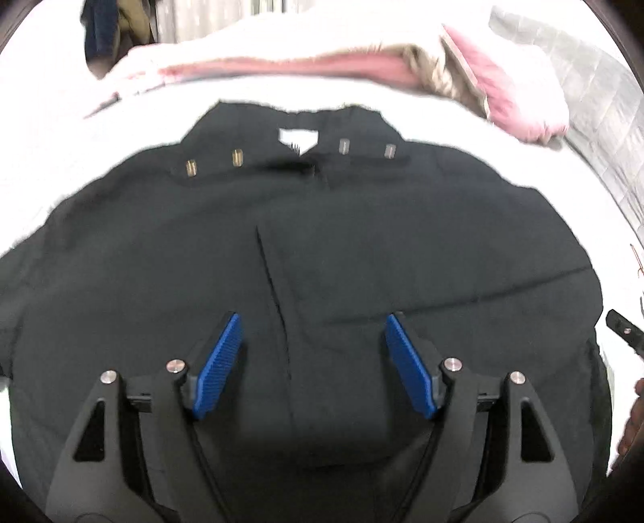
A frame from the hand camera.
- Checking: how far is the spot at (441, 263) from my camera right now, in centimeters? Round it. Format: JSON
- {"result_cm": 15}
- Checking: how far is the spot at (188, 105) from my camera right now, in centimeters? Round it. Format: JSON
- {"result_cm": 39}
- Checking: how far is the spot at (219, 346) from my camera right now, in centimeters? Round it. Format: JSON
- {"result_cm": 9}
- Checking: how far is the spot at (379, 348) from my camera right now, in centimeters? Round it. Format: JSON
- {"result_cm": 12}
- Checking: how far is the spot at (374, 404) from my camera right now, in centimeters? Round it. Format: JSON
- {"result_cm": 10}
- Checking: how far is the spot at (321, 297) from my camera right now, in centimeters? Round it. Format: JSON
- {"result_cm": 13}
